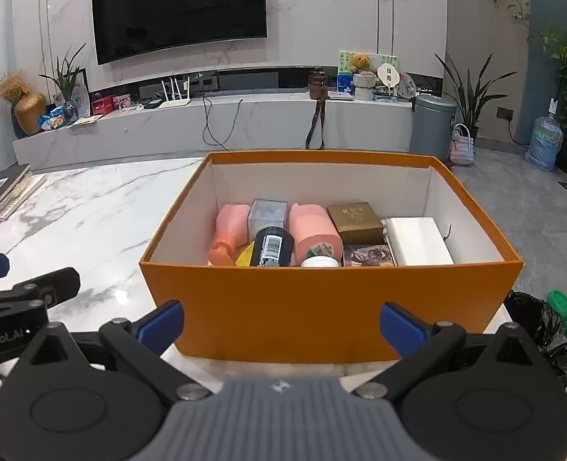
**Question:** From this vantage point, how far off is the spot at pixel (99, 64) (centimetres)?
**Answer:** 166.8 centimetres

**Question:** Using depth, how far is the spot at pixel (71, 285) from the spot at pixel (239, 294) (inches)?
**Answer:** 4.5 inches

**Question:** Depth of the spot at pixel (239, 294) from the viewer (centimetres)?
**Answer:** 20.9 centimetres

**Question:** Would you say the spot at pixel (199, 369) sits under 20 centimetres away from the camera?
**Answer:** nope

